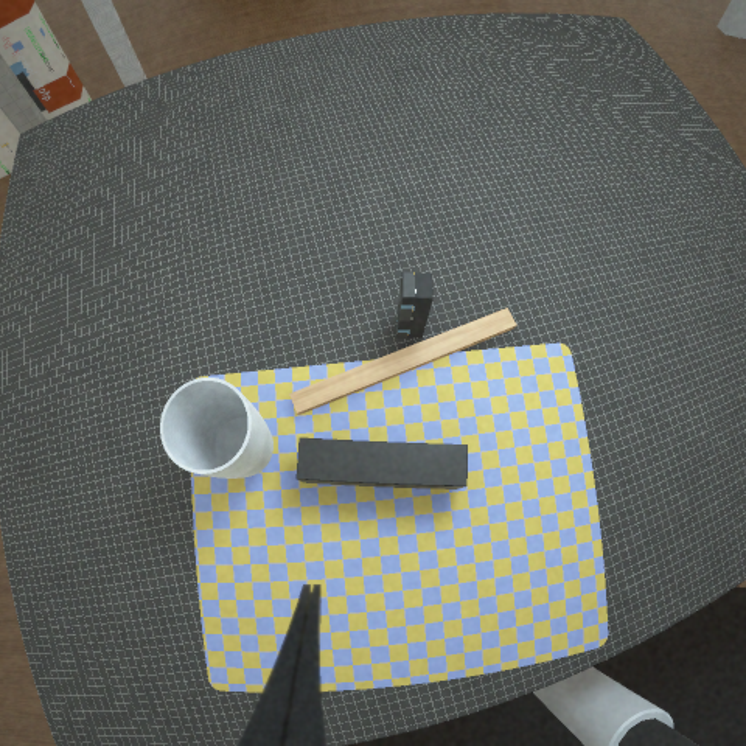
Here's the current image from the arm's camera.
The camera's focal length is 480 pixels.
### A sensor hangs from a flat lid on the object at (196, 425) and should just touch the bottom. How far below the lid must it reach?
about 11.8 centimetres

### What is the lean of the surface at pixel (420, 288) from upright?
about 90 degrees

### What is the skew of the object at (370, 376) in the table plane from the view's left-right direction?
about 23 degrees

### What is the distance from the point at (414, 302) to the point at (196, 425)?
about 23.0 centimetres

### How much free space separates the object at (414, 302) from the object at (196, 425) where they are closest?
about 15.8 centimetres

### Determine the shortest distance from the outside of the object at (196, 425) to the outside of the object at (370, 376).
about 3.2 centimetres

